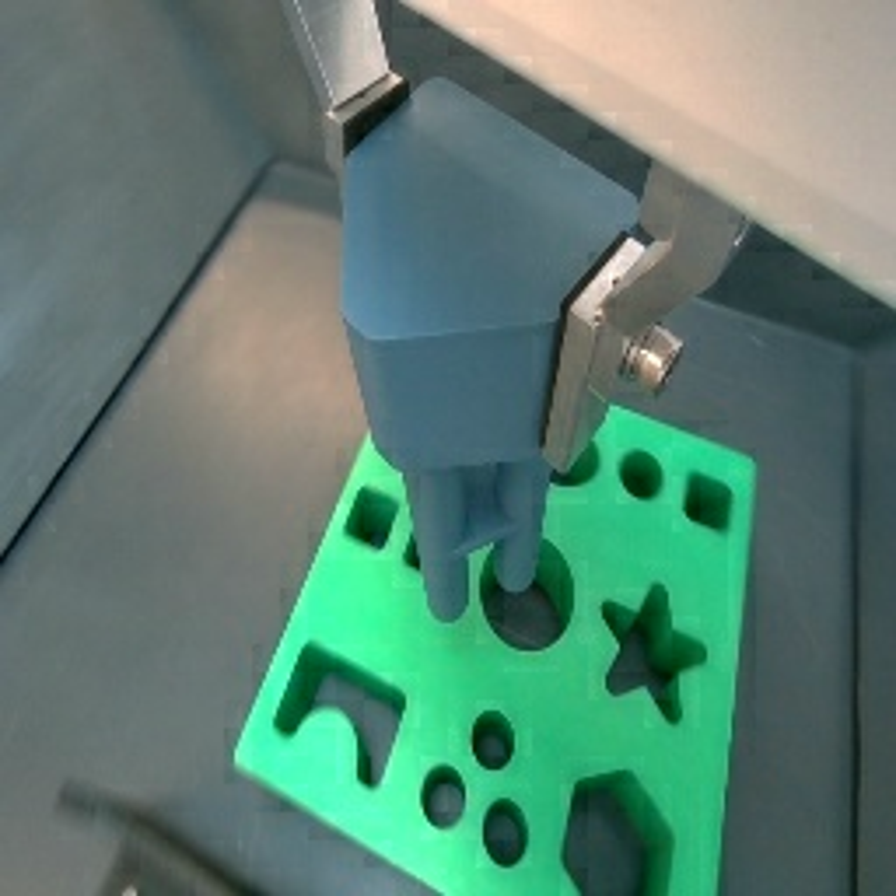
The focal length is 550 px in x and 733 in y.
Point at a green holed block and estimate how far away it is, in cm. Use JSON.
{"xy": [649, 540], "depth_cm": 31.2}
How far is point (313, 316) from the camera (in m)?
0.460
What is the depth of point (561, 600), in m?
0.329
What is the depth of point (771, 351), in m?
0.425
